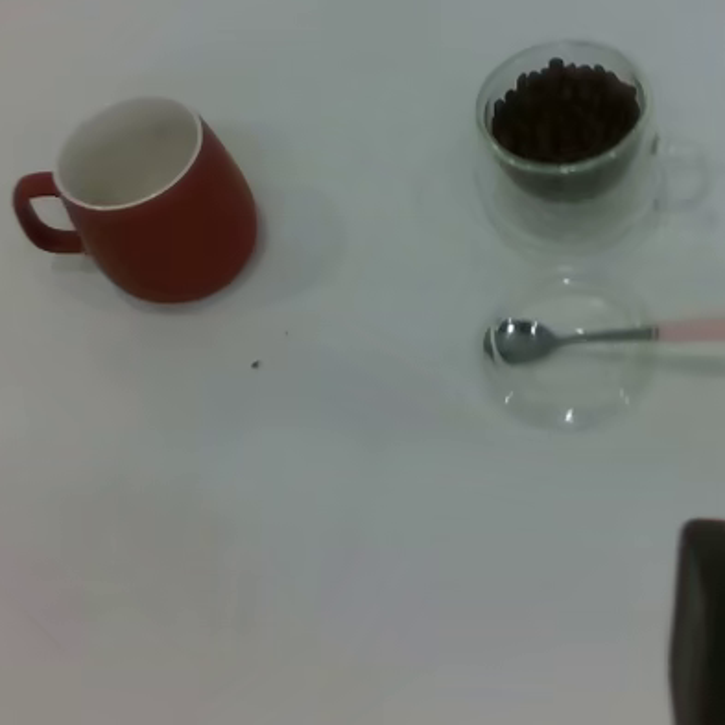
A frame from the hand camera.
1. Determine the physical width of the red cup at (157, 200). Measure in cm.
11.0 cm
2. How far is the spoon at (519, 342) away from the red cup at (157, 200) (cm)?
Just about 19.3 cm.
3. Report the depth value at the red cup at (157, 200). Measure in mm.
It's roughly 550 mm from the lens.
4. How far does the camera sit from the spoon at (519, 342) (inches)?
Somewhere near 22.4 in.
